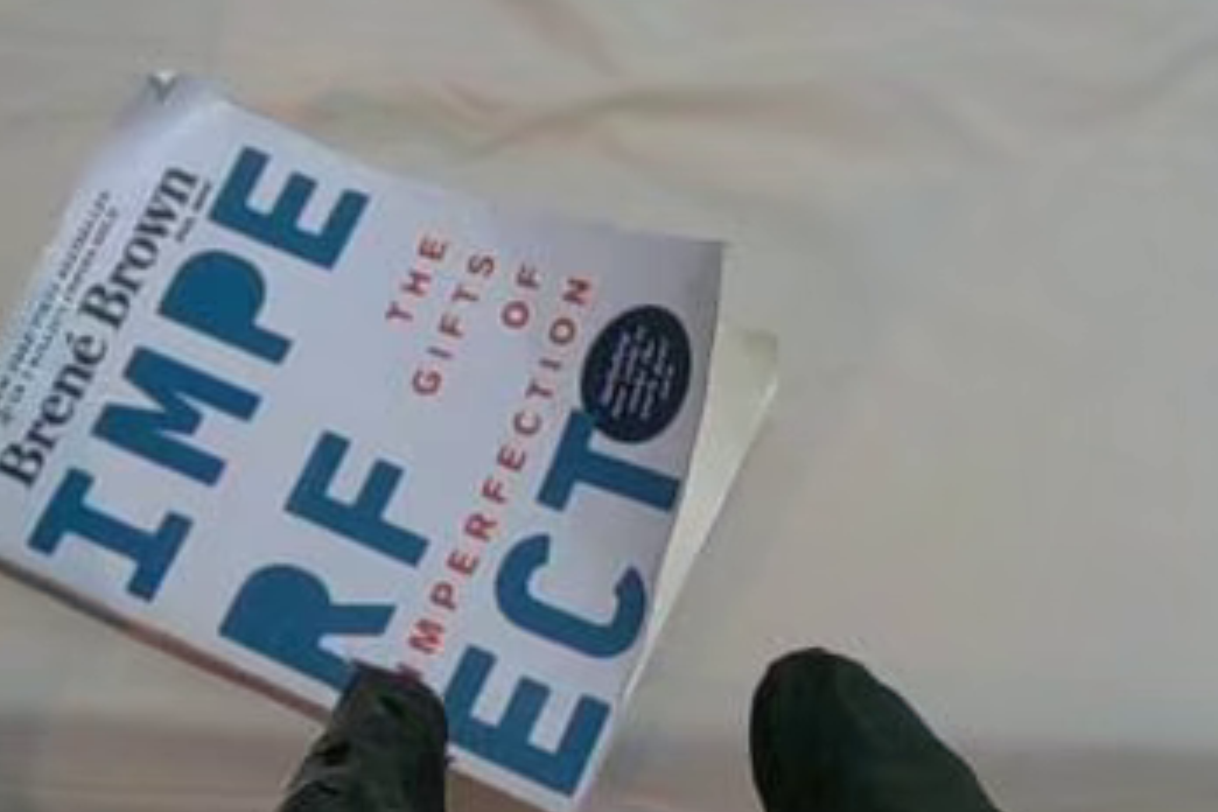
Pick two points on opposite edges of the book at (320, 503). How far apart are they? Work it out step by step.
Real size: about 14.8 cm
Edges: (242, 675), (461, 198)
Size in pixels = sqrt((461 - 242)^2 + (675 - 198)^2) = 525 px
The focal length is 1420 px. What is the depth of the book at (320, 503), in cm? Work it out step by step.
Depth = focal length * real size / size in pixels = 1420 * 14.8 / 525 = 40.0 cm
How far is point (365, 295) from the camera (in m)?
0.395
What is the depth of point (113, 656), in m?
0.378
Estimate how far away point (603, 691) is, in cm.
35.0
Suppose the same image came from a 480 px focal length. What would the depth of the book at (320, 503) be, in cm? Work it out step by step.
Depth = focal length * real size / size in pixels = 480 * 14.8 / 525 = 13.5 cm
